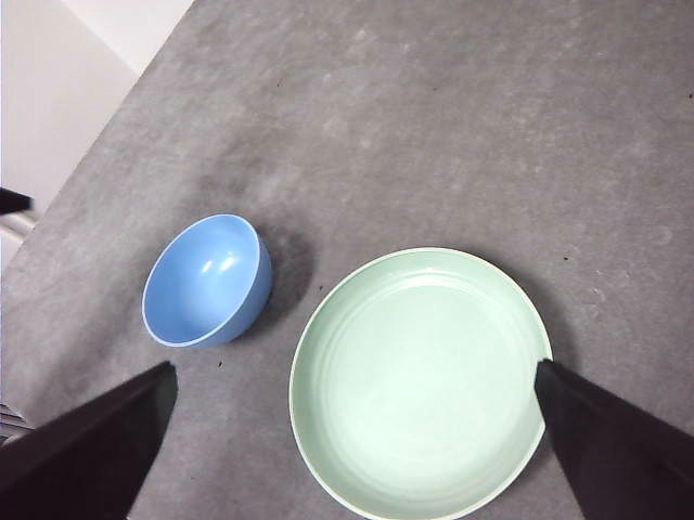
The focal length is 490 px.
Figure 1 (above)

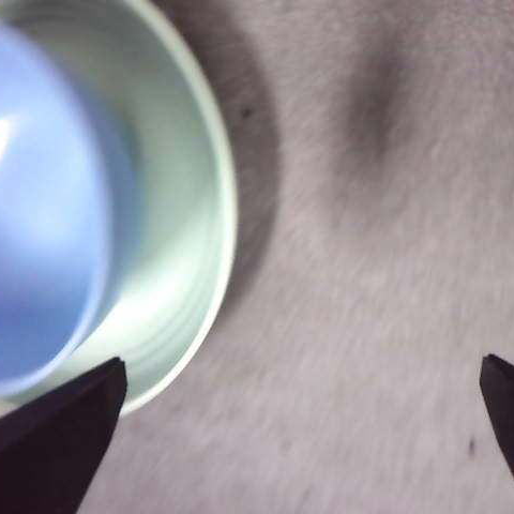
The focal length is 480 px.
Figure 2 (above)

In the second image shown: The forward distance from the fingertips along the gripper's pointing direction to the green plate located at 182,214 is 11 cm.
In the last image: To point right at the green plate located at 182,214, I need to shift 5 cm to the left and 1 cm up.
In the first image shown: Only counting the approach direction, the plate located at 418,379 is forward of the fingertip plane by 21 cm.
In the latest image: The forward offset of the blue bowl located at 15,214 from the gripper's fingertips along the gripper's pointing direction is 12 cm.
